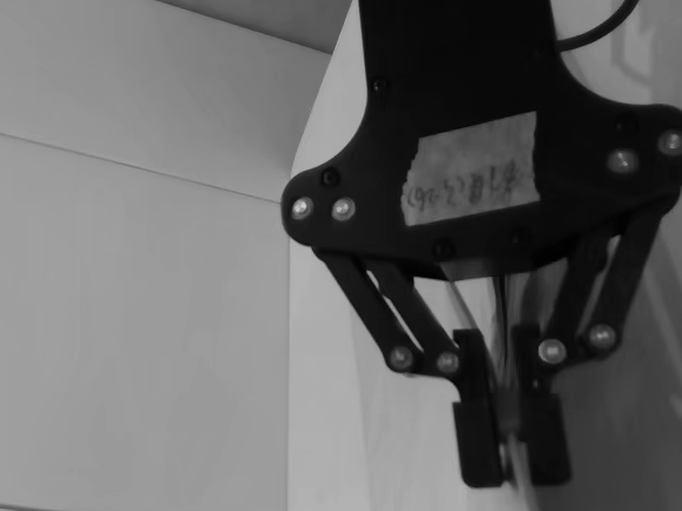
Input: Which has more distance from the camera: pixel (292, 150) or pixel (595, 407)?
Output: Measured from the camera, the farther of pixel (595, 407) and pixel (292, 150) is pixel (292, 150).
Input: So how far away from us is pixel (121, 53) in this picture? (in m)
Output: Pixel (121, 53) has a depth from the camera of 0.857 meters.
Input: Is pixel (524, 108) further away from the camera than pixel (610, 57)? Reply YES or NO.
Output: NO
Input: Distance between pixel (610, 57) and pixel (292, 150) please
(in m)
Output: The estimated distance from pixel (292, 150) to pixel (610, 57) is 0.617 meters.
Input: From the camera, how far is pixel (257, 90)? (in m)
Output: In camera coordinates, pixel (257, 90) has a depth of 0.894 meters.
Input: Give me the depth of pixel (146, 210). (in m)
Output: Pixel (146, 210) has a depth from the camera of 0.730 meters.
